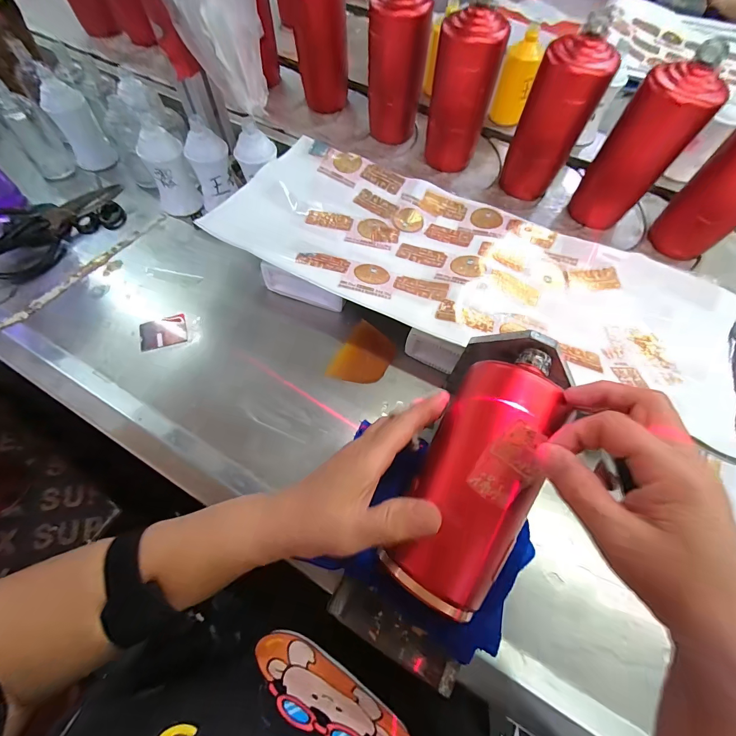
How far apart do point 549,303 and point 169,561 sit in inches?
16.87

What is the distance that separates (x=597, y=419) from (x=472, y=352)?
14.0 cm

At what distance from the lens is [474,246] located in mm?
426

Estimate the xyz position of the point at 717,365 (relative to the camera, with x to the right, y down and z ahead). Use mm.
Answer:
(372, -3, 369)

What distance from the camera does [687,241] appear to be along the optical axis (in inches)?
18.25

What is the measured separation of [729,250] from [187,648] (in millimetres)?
782

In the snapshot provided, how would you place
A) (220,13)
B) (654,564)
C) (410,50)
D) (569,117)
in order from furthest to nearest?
(410,50) > (569,117) > (220,13) > (654,564)

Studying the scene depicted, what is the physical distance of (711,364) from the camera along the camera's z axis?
1.218ft

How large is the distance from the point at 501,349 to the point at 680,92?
0.351 m

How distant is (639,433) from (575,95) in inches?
17.10

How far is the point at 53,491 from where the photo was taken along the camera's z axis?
46.9 centimetres

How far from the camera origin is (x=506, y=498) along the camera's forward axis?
223 millimetres

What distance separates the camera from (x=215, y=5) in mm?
319

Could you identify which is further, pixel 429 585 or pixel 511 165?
pixel 511 165

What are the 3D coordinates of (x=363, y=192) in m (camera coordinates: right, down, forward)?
(-0.007, -0.241, 0.476)

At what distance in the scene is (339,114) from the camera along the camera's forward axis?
2.041ft

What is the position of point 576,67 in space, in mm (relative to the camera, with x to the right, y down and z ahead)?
(236, -340, 392)

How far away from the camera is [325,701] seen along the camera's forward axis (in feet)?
0.743

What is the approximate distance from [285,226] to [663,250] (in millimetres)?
520

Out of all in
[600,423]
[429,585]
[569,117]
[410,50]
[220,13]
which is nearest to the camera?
[600,423]

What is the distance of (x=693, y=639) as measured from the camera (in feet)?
0.504

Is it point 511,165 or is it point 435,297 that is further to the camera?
point 511,165

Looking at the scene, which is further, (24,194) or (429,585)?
(24,194)
